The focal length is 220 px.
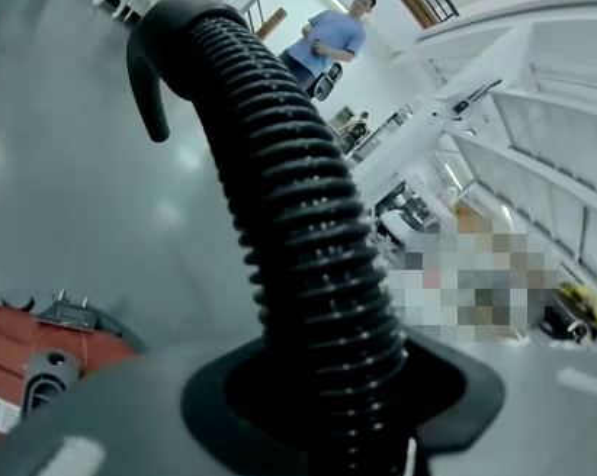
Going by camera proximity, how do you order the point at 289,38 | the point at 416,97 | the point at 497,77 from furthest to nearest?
the point at 416,97 → the point at 289,38 → the point at 497,77

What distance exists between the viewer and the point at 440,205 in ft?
3.002

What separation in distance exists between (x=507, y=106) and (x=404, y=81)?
4.012 m

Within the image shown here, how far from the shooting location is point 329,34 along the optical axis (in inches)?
59.20

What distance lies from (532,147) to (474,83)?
0.624m

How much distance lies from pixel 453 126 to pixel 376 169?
23.92 inches

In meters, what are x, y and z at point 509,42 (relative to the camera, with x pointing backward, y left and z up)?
(-0.726, -1.447, 1.368)

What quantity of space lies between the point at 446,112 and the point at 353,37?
4.054ft

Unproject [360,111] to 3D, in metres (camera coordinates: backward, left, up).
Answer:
(-4.148, -1.307, 2.785)

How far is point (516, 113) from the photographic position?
0.820 m

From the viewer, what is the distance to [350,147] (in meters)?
4.069

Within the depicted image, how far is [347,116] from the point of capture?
4195 millimetres

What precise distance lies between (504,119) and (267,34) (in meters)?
3.443

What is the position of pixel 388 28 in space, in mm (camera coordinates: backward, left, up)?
(-2613, -1463, 3722)

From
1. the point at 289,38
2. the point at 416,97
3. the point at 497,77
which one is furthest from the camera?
the point at 416,97

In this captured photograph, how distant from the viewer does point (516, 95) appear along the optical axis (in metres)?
0.702

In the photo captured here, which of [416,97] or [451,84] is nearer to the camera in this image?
[451,84]

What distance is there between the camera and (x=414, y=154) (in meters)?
1.269

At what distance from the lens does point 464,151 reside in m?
1.123

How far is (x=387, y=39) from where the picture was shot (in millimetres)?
2960

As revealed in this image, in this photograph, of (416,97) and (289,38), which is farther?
(416,97)

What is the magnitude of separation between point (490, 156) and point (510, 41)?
108.6 centimetres
